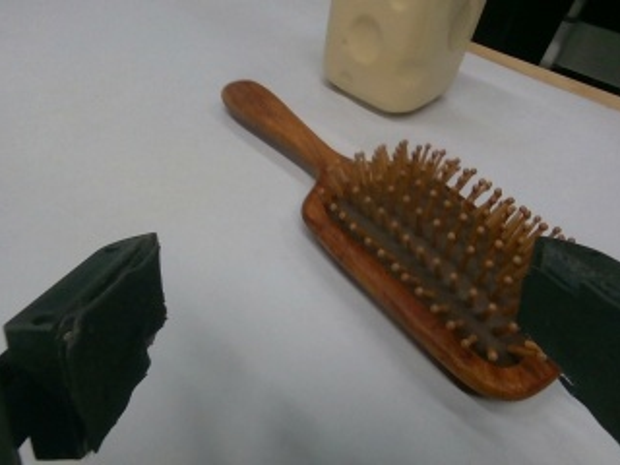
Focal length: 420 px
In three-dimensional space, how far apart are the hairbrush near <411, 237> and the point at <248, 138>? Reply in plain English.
My estimate is 12.9 cm.

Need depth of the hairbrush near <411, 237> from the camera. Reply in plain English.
It's roughly 18.1 cm from the lens.

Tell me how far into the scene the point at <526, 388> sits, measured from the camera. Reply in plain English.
I'd say 15.0 cm.

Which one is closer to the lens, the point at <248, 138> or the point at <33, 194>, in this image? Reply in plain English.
That's the point at <33, 194>.

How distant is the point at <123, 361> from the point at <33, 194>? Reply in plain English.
About 16.9 cm.

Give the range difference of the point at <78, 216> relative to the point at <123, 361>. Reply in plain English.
It's 12.1 cm deeper.

